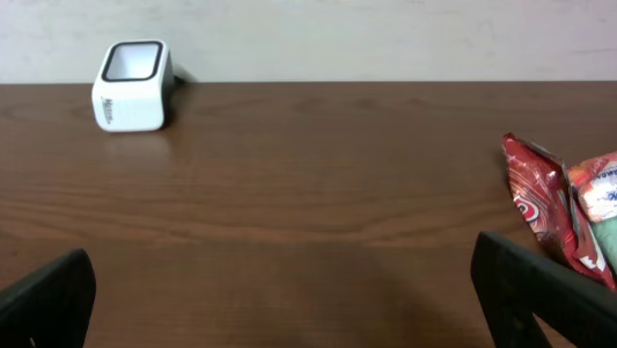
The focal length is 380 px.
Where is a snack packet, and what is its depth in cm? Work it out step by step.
Position in the image: (545, 202)
Opposite edges: (530, 226), (578, 205)
Apparent size = sqrt((578 - 530)^2 + (226 - 205)^2) = 52 px
Physical size: about 4.1 cm
Depth = focal length * physical size / apparent size = 380 * 4.1 / 52 = 30.0 cm
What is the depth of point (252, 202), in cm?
36.6
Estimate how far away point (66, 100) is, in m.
0.573
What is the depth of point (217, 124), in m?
0.499
